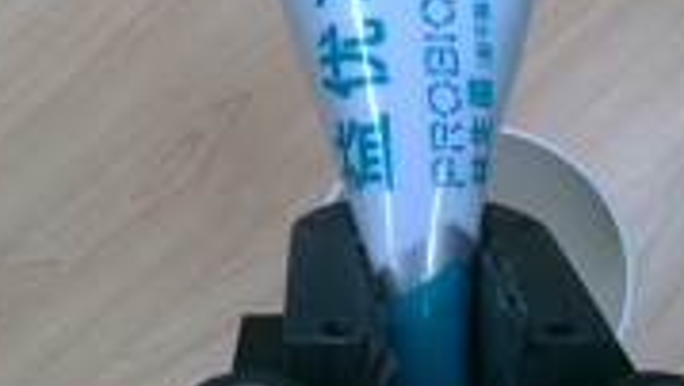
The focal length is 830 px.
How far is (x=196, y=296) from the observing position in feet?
0.989

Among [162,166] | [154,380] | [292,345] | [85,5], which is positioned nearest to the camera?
[292,345]

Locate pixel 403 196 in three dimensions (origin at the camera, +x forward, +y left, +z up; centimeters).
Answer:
(9.2, -0.7, -0.1)

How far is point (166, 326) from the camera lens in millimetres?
299

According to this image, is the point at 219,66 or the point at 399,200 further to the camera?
the point at 219,66

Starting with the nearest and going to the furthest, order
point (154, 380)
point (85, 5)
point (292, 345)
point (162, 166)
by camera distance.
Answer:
point (292, 345)
point (154, 380)
point (162, 166)
point (85, 5)

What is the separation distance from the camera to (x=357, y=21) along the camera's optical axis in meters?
0.090

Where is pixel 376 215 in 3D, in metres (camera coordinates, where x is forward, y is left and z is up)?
(0.092, -0.004, -0.003)

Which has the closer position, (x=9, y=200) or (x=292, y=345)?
(x=292, y=345)

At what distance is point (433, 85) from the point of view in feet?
0.297

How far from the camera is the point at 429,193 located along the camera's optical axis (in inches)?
3.60

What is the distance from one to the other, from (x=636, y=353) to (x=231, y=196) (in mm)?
154

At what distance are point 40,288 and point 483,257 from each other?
0.257m

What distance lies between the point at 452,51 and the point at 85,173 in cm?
26.5

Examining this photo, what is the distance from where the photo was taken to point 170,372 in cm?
29.2

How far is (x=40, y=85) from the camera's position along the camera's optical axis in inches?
13.79

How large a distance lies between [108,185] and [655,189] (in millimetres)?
204

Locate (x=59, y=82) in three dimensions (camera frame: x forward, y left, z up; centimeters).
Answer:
(34.9, 11.9, 4.6)

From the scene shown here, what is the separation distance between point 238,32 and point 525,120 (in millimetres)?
122

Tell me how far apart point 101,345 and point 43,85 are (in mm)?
119

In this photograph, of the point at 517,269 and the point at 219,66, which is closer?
the point at 517,269

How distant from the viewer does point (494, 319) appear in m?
0.087

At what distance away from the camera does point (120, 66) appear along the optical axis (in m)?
0.347
